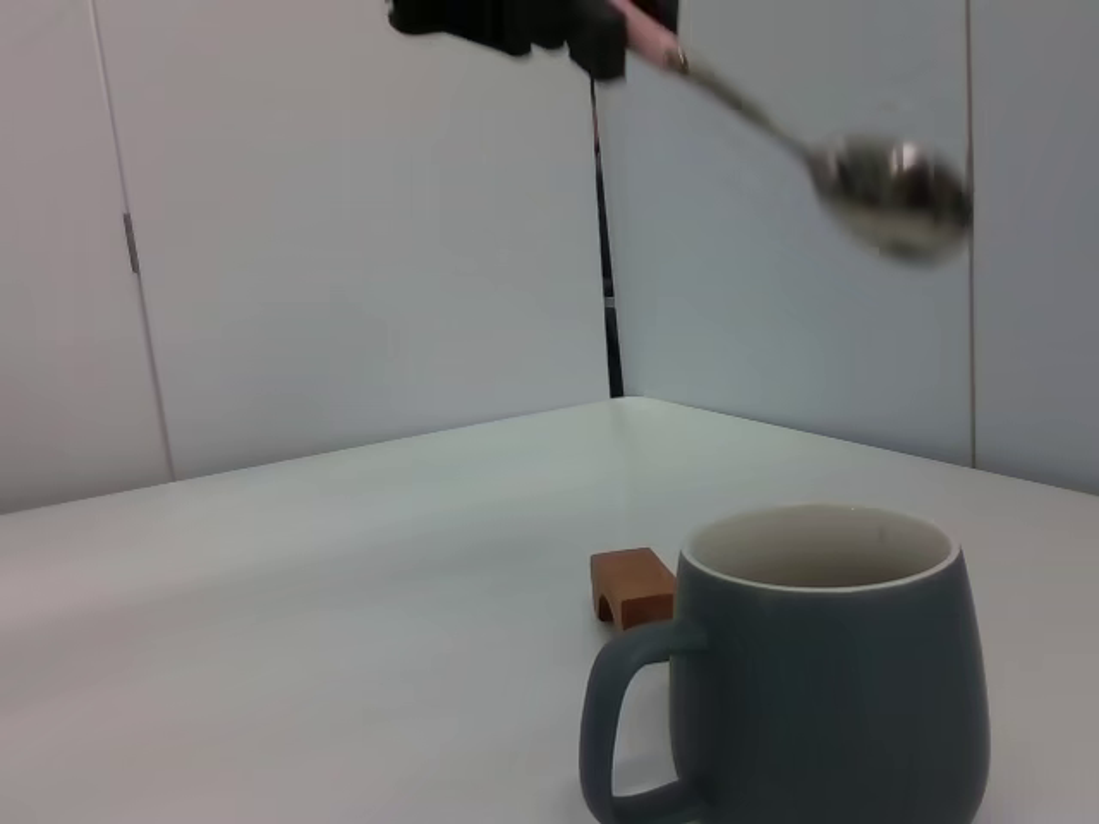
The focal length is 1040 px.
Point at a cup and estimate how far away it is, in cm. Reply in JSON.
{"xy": [821, 644], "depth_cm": 27.0}
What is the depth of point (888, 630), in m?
0.270
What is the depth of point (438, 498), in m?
0.718
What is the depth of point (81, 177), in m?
0.788
